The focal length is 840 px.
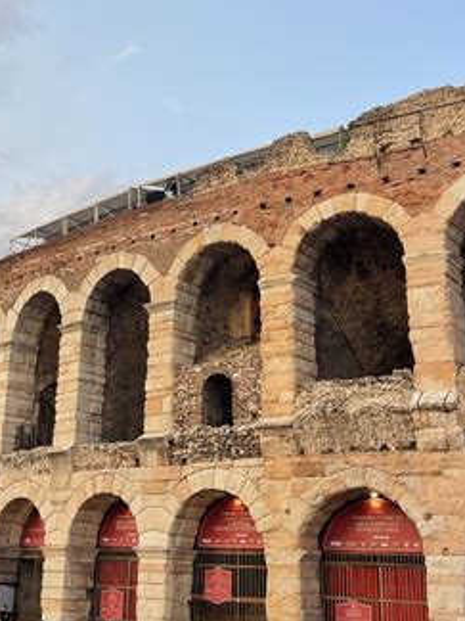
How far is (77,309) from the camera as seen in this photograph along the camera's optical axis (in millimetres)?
20823

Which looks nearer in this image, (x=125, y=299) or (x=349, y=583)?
(x=349, y=583)

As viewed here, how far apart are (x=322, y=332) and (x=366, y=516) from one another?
451 centimetres

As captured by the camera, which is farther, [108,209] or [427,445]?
[108,209]

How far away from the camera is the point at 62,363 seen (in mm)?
20696

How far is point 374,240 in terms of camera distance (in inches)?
757

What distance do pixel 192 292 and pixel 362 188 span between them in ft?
15.6

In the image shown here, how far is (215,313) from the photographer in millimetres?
20217

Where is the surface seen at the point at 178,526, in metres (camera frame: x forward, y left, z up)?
(17.38, 1.11, -4.33)

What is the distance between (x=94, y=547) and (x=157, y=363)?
15.0 feet

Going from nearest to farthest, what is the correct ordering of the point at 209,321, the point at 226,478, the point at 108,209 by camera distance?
the point at 226,478
the point at 209,321
the point at 108,209

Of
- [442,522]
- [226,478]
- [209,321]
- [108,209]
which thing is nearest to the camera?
[442,522]

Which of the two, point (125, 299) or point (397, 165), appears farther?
point (125, 299)

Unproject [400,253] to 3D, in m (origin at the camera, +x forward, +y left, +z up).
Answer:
(19.07, -3.74, 1.29)

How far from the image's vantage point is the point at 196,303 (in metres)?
19.2

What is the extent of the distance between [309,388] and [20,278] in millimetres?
10047

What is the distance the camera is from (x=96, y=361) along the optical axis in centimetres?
2068

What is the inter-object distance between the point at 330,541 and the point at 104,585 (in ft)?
20.4

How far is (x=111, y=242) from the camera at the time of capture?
20.6 meters

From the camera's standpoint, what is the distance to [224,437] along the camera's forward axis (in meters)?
17.0

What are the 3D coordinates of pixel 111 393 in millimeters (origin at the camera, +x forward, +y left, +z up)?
(21351, 3082, -2103)

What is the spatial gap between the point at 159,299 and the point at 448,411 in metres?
7.15

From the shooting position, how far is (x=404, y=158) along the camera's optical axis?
641 inches
